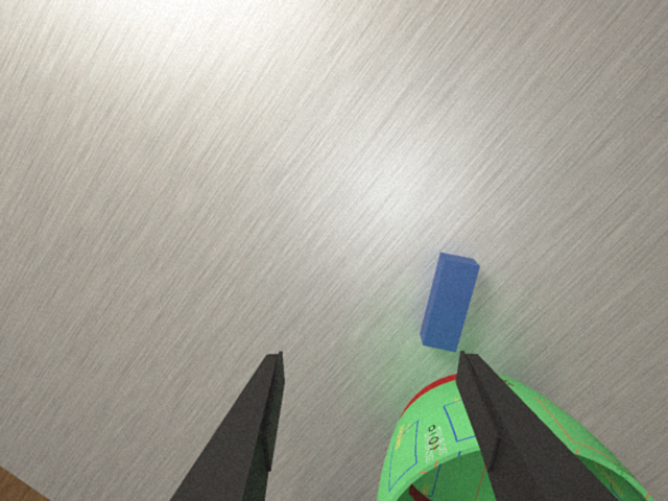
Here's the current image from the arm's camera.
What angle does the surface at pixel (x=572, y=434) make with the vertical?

Roughly 3 deg.

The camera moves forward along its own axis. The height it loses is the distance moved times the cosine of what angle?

Roughly 15 deg.

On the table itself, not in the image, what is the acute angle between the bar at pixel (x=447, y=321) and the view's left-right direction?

Roughly 80 deg.

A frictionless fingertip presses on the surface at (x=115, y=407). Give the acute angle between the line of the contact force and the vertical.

Roughly 0 deg.

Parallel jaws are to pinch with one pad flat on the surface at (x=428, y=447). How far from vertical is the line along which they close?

Roughly 87 deg.

